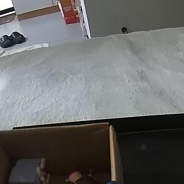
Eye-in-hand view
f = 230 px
How far back from the lens is pixel [0, 8]? Use cm.

In this image, the depth of pixel [0, 8] is roughly 299.9 centimetres.

Of the grey block near [25, 178] and the grey-white blanket near [15, 97], which has the smaller depth?

From the camera's viewpoint, the closer of the grey block near [25, 178] and the grey-white blanket near [15, 97] is the grey block.

how far away is the black tray near [168, 170] from the camera in this shot
Use cm.

The camera is separated from the black tray near [168, 170] by 30.9 centimetres.

what depth is the cardboard box near [114, 167] at
Use cm.

From the viewpoint of this photo, the cardboard box near [114, 167] is 20.3 centimetres away.

Can you tell how far pixel [132, 161] is from the camera? Use cm.

Relative to the camera, pixel [132, 161] sits at a depth of 33.0 centimetres.

Range to pixel [152, 13]? Use cm.

The image puts pixel [152, 13] at a depth of 161.6 centimetres.

Looking at this photo, is pixel [115, 46] farther from the camera than pixel [78, 97]? (yes/no)

Yes

